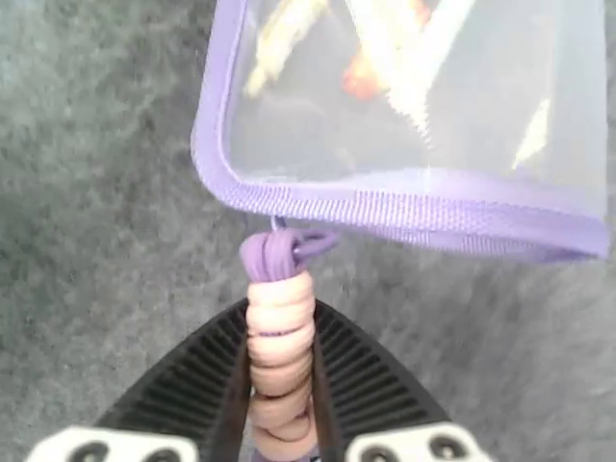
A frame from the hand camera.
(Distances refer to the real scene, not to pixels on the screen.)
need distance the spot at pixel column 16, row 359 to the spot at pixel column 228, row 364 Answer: 13.3 cm
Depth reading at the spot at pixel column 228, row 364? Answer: 9.2 cm
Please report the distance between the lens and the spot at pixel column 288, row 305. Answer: 10.1 cm
